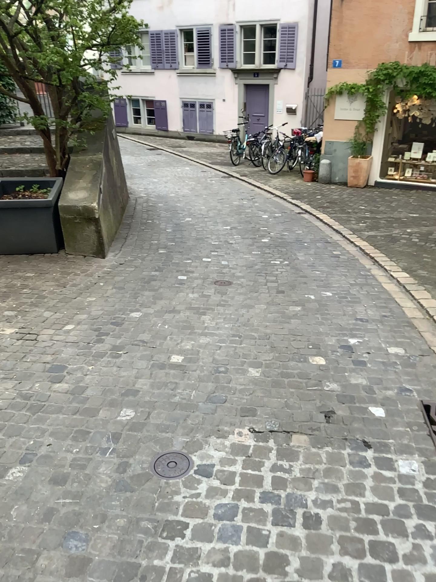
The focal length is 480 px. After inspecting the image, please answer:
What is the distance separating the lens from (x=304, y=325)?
365cm

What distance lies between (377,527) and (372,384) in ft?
3.62

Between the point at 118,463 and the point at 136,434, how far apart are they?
22 cm

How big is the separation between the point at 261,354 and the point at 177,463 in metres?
1.18

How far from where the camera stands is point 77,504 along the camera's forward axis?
1.93 meters

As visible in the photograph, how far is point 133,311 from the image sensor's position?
152 inches

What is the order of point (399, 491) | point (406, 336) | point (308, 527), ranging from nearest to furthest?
1. point (308, 527)
2. point (399, 491)
3. point (406, 336)

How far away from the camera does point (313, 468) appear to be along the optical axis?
2.12 metres

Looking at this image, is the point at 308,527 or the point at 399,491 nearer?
the point at 308,527

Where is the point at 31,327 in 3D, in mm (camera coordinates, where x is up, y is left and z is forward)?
(-317, 1378, 3564)

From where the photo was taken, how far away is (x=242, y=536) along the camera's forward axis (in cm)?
178

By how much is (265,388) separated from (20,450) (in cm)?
132

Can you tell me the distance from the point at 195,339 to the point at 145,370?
1.81 ft

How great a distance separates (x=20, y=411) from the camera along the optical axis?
2541 millimetres

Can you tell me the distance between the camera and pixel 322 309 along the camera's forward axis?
396 centimetres

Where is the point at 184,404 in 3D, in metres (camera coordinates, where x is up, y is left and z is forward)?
(-0.65, 0.18, 2.61)

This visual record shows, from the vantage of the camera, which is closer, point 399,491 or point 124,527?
point 124,527

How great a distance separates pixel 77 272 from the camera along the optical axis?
4.82 meters

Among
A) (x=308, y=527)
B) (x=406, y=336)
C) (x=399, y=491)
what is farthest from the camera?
(x=406, y=336)

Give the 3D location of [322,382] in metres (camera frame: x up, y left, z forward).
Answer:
(-0.58, -0.63, 2.84)

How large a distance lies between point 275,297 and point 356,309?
701mm

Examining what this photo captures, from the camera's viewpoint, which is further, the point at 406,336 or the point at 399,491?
the point at 406,336

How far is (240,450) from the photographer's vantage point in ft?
7.34
